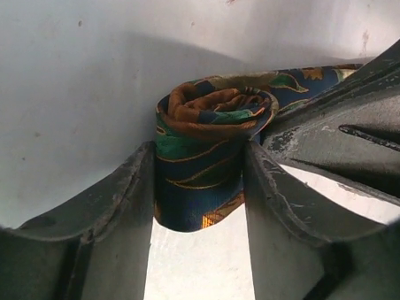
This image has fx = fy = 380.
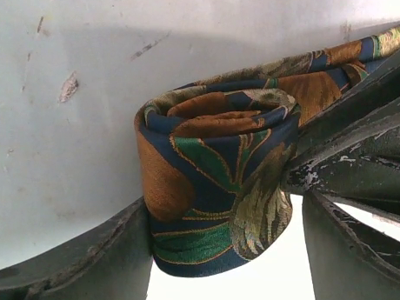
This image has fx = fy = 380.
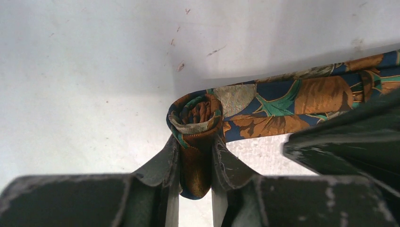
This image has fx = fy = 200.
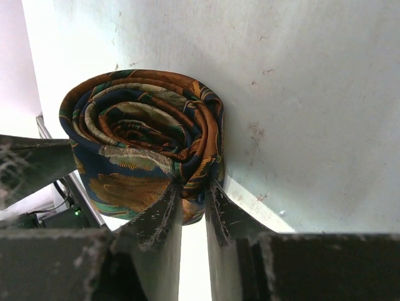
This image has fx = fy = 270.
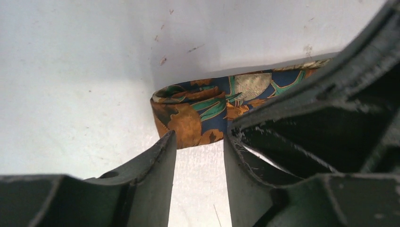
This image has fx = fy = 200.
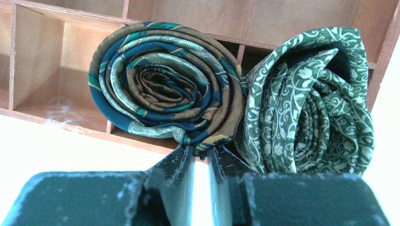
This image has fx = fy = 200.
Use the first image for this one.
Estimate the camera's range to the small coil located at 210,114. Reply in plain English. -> It's about 5.2in away.
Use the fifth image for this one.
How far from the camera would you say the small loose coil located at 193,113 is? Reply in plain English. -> It's about 6.6in away.
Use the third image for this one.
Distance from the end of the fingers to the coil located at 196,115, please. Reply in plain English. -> 0.7in from the fingertips.
